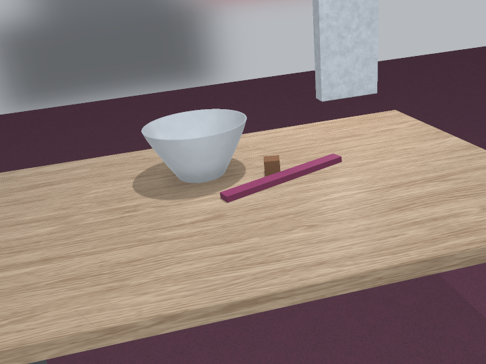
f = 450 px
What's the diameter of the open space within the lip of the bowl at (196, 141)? Roughly 21 centimeters.
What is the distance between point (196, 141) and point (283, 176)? Roughly 18 centimeters.
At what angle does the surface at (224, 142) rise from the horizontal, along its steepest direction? Roughly 65 degrees.
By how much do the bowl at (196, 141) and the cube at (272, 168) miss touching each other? Roughly 6 centimeters.
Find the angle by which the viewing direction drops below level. Roughly 23 degrees.
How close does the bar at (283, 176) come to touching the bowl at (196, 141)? Roughly 7 centimeters.
